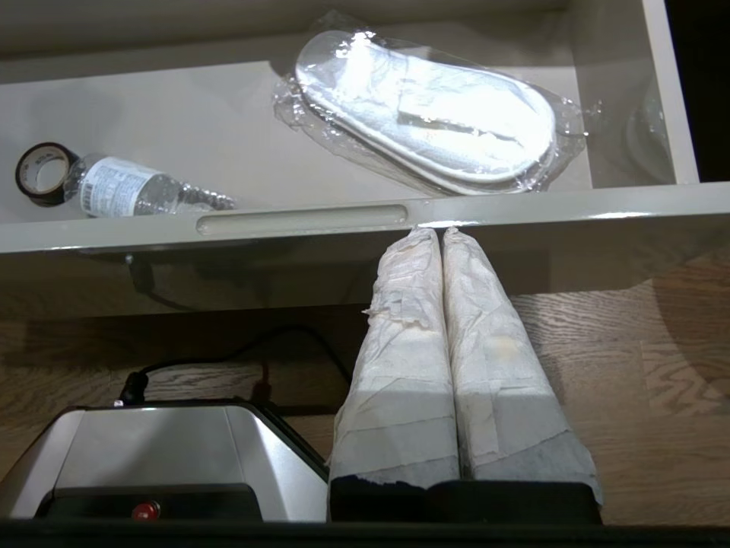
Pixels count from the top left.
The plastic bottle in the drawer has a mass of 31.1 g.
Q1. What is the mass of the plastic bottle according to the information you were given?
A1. 31.1 g

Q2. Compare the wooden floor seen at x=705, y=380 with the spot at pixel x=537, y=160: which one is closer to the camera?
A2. the spot at pixel x=537, y=160

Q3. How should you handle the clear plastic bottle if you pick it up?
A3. Grip it gently so that the thin plastic doesn't get crushed.

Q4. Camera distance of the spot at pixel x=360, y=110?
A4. ~50.2 centimetres

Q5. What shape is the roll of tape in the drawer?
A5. It is a round ring with a hole through the middle.

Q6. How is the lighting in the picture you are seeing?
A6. Dim, with some bright glare

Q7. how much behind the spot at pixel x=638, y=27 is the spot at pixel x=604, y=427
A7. ~41.3 centimetres

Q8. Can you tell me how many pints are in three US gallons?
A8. There are 24 US pints in three US gallons.

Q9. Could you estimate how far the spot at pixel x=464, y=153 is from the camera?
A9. ~46.1 centimetres

